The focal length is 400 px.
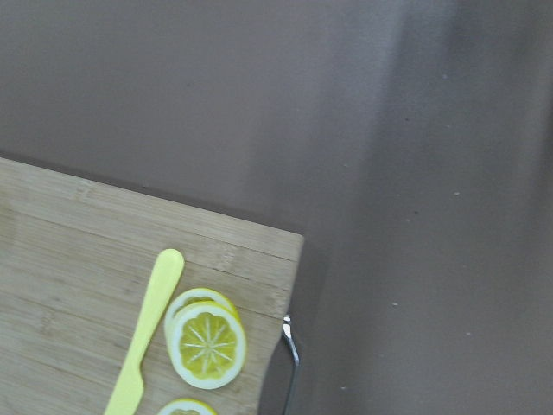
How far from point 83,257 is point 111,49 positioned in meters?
0.187

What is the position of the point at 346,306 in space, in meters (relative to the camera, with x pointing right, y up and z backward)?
(0.053, -0.078, -0.311)

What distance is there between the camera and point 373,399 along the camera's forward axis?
303mm

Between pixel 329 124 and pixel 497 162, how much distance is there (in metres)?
0.130

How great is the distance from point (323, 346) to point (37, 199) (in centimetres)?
26.9

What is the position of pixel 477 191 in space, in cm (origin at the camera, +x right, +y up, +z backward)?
(15.2, 1.1, -30.3)

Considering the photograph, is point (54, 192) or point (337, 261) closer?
point (337, 261)

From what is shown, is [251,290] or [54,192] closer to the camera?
[251,290]

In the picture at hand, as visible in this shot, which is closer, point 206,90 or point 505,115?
point 505,115

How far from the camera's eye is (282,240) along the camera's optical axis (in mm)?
306

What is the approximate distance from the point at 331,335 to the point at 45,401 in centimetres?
23.6

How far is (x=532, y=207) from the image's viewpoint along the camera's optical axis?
0.973ft

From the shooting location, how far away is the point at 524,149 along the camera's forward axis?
30.1 centimetres

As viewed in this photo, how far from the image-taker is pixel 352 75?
325mm

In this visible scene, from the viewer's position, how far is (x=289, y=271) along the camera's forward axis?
0.993ft

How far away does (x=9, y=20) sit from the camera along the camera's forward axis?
38.1cm

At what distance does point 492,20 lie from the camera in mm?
312

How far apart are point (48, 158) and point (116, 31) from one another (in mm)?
130

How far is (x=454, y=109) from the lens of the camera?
311 millimetres

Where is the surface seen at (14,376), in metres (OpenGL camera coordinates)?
(-0.217, -0.140, -0.327)

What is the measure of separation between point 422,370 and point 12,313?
13.16 inches
